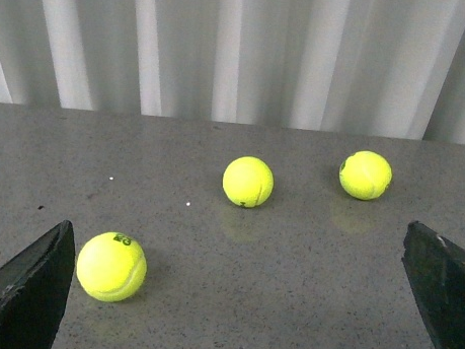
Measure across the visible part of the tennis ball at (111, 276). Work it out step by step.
Actual size: about 6.7 cm
Opposite edges: (111, 231), (111, 301)
Size in pixels = 301 - 231 = 70 px
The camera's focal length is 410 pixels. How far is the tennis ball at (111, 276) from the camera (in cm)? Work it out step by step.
Distance = focal length * actual size / size in pixels = 410 * 6.7 / 70 = 39.2 cm
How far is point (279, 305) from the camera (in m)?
0.413
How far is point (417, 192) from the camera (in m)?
0.601
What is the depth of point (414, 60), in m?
0.672
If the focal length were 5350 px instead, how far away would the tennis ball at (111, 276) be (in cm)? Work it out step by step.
Distance = focal length * actual size / size in pixels = 5350 * 6.7 / 70 = 512.1 cm
